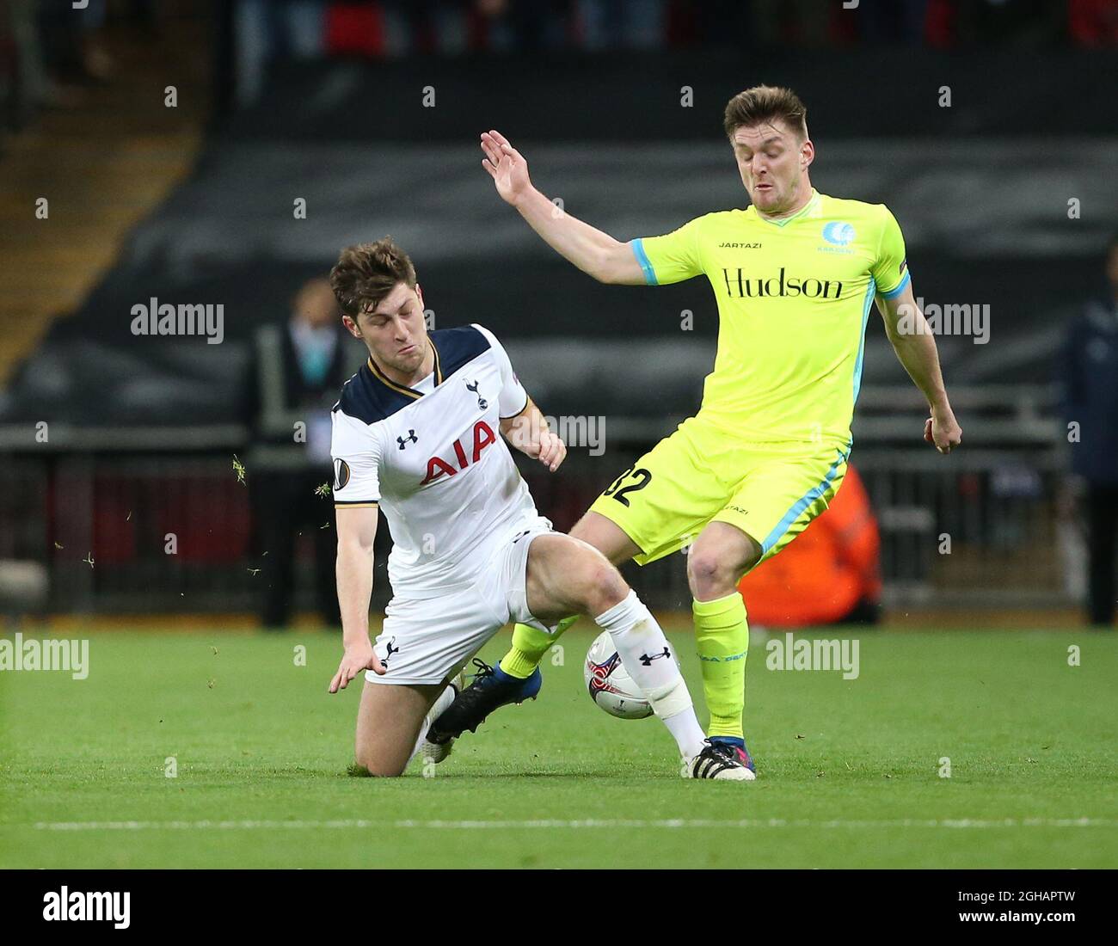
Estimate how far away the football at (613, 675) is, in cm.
746.9
